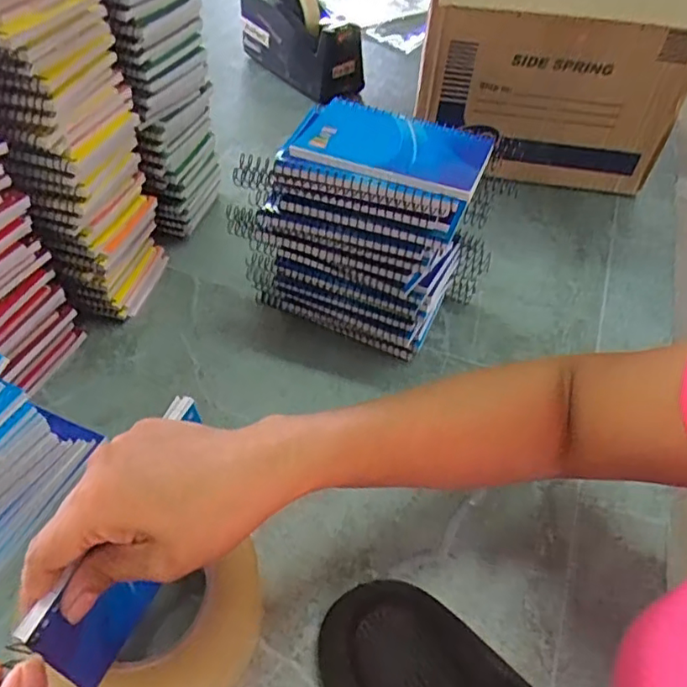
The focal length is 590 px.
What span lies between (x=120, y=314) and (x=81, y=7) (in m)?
0.236

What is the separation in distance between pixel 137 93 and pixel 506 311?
0.374 m

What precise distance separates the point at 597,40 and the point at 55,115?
47.9cm

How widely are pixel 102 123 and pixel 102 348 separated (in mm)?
184

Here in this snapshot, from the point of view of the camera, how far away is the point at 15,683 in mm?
217

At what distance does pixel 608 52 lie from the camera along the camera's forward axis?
0.573 meters

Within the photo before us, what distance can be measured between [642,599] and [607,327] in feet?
0.824

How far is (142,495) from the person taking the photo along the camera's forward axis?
0.234m

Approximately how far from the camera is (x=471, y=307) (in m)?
0.551

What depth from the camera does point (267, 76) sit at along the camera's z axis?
834 millimetres

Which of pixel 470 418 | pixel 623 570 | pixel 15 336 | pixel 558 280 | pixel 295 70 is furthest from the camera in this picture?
pixel 295 70

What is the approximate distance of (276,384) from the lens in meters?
0.481

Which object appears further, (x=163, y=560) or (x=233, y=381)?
(x=233, y=381)

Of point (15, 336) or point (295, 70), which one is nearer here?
point (15, 336)

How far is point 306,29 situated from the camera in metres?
0.804

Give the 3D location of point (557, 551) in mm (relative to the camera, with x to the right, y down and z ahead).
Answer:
(148, 144, 405)

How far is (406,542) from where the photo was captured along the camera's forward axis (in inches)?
15.76

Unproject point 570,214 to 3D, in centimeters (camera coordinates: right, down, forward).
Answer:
(26.9, -15.3, 69.3)

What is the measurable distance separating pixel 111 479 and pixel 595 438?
0.804ft

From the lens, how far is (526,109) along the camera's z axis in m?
0.639

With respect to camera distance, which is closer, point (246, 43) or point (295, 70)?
point (295, 70)

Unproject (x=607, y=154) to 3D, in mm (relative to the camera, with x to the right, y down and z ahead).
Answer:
(300, -214, 665)

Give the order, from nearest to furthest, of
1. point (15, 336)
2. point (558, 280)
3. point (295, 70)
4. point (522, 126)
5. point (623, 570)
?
1. point (623, 570)
2. point (15, 336)
3. point (558, 280)
4. point (522, 126)
5. point (295, 70)
